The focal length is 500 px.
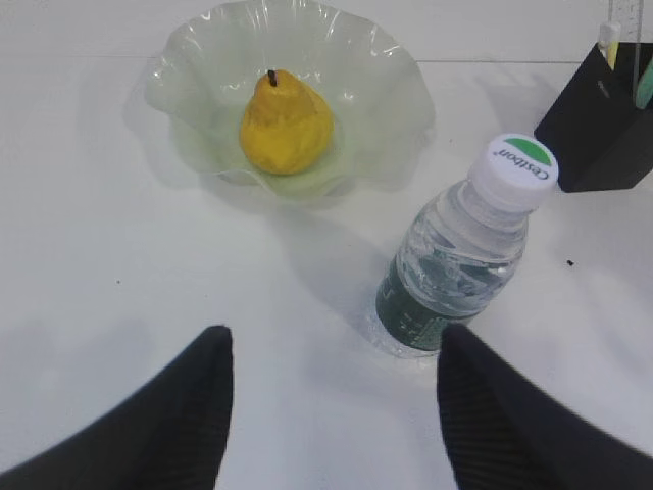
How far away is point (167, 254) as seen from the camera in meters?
0.36

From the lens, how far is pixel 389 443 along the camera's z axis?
0.31 m

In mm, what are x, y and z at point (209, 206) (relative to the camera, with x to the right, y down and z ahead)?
(-90, -16, 385)

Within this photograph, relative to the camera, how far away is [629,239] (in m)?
0.42

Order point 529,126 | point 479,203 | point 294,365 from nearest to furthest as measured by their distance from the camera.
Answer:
point 479,203 → point 294,365 → point 529,126

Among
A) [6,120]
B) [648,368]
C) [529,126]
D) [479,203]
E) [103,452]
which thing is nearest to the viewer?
[103,452]

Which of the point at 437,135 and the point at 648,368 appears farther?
the point at 437,135

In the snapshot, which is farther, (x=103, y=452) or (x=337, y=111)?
(x=337, y=111)

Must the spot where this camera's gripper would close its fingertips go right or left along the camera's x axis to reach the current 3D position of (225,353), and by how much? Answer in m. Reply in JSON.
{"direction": "left", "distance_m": 0.025}

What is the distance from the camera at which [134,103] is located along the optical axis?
0.43 m

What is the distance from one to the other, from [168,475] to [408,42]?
0.52m

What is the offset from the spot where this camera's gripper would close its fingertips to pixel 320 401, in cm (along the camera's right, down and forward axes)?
(-0.6, 7.4, 19.8)

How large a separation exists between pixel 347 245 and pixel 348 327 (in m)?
0.07

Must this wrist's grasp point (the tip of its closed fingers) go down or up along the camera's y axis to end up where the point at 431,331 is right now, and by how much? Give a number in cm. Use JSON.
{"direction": "down", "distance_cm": 2.4}

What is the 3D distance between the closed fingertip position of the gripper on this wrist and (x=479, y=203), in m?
0.13

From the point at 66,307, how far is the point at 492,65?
0.45 m

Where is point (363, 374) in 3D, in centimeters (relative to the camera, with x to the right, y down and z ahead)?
(2.4, 9.6, 33.1)

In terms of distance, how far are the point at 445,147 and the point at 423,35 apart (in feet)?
0.51

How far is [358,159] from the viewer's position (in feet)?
1.38

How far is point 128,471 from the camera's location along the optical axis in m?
0.07

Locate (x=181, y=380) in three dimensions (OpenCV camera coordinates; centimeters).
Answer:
(-2.6, 2.7, 9.1)

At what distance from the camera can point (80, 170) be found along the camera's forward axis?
15.22 inches

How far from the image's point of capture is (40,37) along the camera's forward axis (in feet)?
1.50

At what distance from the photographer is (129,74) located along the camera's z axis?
1.466 ft

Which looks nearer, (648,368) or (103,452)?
(103,452)

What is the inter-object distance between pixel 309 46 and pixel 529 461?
16.81 inches

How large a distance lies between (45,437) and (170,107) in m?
0.23
